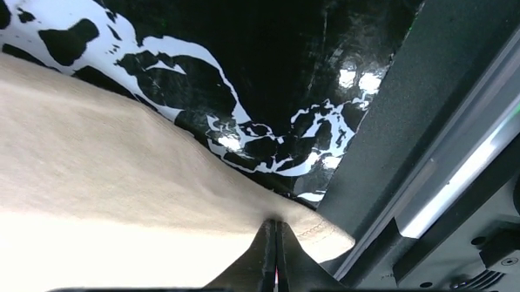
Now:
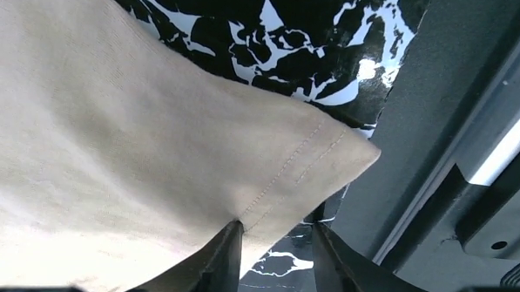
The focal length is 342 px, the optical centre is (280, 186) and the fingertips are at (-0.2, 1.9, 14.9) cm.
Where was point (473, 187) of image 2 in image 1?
[405, 239]
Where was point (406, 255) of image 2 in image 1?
[354, 285]
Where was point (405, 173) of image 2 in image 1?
[354, 219]
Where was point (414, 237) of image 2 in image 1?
[359, 272]
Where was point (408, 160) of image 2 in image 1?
[356, 210]
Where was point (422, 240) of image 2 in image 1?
[365, 275]
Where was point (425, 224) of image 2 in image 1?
[368, 263]
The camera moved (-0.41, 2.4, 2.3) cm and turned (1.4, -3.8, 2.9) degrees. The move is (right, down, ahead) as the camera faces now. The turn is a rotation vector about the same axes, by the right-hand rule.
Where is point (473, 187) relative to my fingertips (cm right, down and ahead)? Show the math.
Match in image 1: (405, 239)
Lens distortion: small
Without the rotation = (405, 239) rotated by (-1.4, 3.8, -2.9) degrees = (435, 242)
Disparity in y = 242 - 187 = 55 px
Pixels from centre = 242 - 186 = 56 px
Depth = (focal length * move down - pixels from centre * move ahead) / disparity = (342 * 2.4 - 56 * 2.3) / 55 = (820.8 - 128.8) / 55 = 692 / 55 = 12.6 cm
Right of the camera = (x - centre x) * depth / focal length = (473 - 280) * 12.6 / 342 = 7.1 cm
Down from the camera = (y - centre y) * depth / focal length = (187 - 186) * 12.6 / 342 = 0.0 cm
Offset = (right, down, depth) - fingertips = (7.1, 0.0, 12.6) - (-0.2, 1.9, 14.9) = (7.3, -1.9, -2.3) cm
Is that point where the fingertips would close? no
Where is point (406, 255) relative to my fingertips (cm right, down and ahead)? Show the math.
Match in image 1: (354, 285)
Lens distortion: small
Without the rotation = (354, 285) rotated by (-1.4, 3.8, -2.9) degrees = (384, 291)
Disparity in y = 291 - 255 = 36 px
Pixels from centre = 291 - 186 = 105 px
Depth = (focal length * move down - pixels from centre * move ahead) / disparity = (342 * 2.4 - 105 * 2.3) / 36 = (820.8 - 241.5) / 36 = 579.3 / 36 = 16.1 cm
Right of the camera = (x - centre x) * depth / focal length = (406 - 280) * 16.1 / 342 = 5.9 cm
Down from the camera = (y - centre y) * depth / focal length = (255 - 186) * 16.1 / 342 = 3.2 cm
Offset = (right, down, depth) - fingertips = (5.9, 3.2, 16.1) - (-0.2, 1.9, 14.9) = (6.1, 1.3, 1.2) cm
Is that point where the fingertips would close? no
